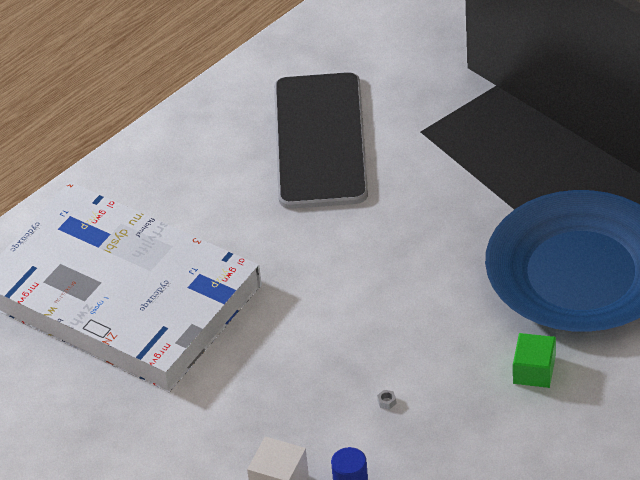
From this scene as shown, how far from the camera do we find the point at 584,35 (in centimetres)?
205.2

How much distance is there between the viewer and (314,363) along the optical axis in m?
1.990

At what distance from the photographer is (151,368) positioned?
6.472 ft

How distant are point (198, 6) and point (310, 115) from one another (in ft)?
4.836

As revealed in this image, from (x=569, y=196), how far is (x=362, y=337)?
8.31 inches

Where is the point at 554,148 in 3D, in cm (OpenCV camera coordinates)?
(19.4, -7.6, 213.1)

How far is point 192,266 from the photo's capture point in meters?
2.033

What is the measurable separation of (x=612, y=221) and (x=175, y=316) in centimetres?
35.8

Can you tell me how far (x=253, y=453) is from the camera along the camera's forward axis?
1933 millimetres

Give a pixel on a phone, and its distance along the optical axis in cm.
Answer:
(320, 140), 214.4 cm

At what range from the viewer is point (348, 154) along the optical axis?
6.992 feet

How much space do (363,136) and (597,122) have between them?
0.638 ft

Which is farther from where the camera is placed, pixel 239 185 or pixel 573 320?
pixel 239 185

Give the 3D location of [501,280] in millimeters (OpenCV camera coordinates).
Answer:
(142, 32, 2015)

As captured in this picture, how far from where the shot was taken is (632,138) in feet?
6.840

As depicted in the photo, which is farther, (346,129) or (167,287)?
(346,129)

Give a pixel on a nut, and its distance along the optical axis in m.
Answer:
(386, 403), 1.949 m

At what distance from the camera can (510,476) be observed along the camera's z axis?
1.903 m
